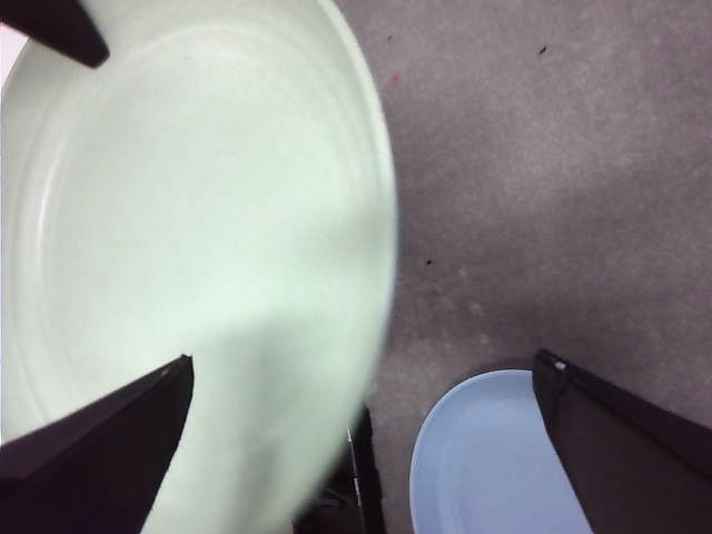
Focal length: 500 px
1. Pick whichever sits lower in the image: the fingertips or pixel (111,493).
In the image, pixel (111,493) appears lower than the fingertips.
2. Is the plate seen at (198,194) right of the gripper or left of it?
Left, that's it.
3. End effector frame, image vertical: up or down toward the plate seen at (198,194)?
Should be up.
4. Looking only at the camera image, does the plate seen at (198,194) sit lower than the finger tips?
No.
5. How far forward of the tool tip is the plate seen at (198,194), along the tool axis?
Estimated 7.0 cm.
